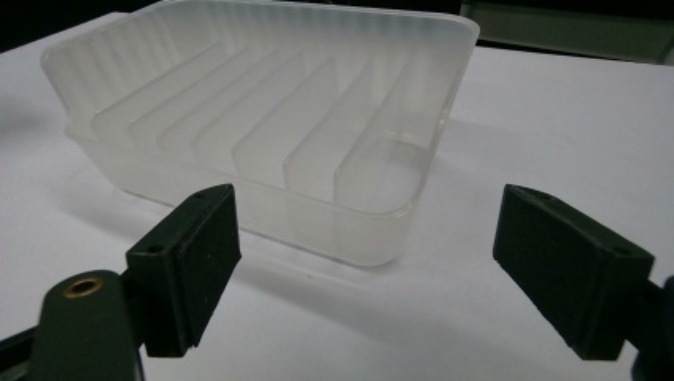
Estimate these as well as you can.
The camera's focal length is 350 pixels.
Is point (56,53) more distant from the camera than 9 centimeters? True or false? True.
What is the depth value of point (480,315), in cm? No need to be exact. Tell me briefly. Relative to the camera, point (480,315) sits at a depth of 17 centimeters.
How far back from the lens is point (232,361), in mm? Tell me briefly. Looking through the camera, point (232,361) is about 158 millimeters away.
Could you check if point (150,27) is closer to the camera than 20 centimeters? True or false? False.
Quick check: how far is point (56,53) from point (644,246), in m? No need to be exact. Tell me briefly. The distance separating point (56,53) and point (644,246) is roughly 0.36 meters.
